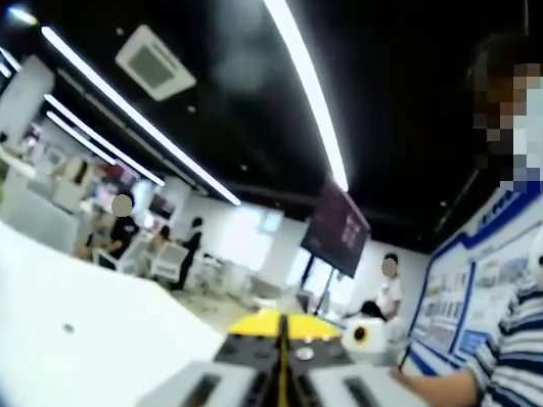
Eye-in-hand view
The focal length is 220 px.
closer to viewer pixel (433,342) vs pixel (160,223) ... pixel (433,342)
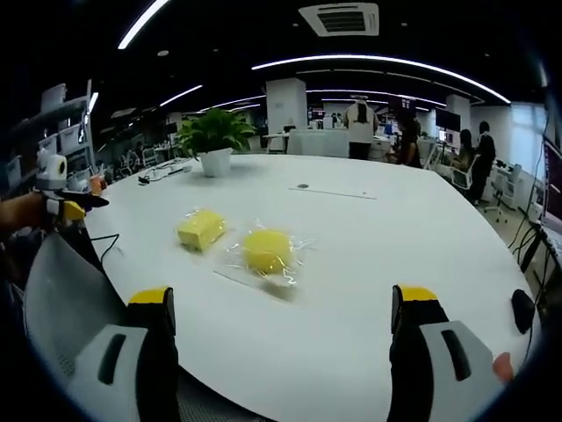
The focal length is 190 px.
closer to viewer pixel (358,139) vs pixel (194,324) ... pixel (194,324)
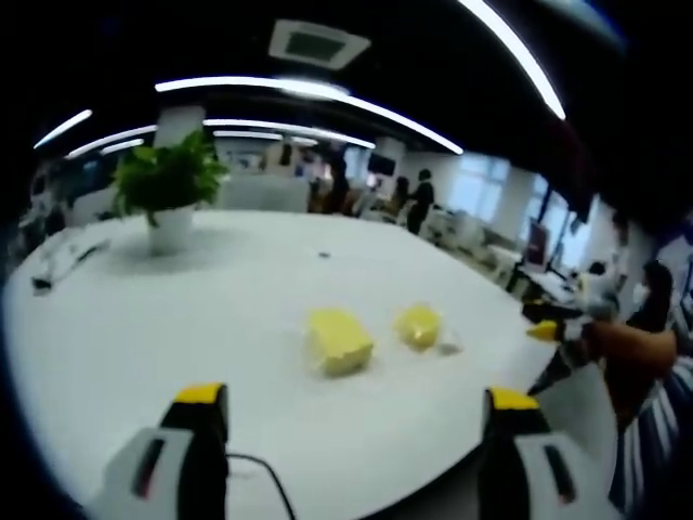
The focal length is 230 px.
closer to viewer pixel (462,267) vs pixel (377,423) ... pixel (377,423)
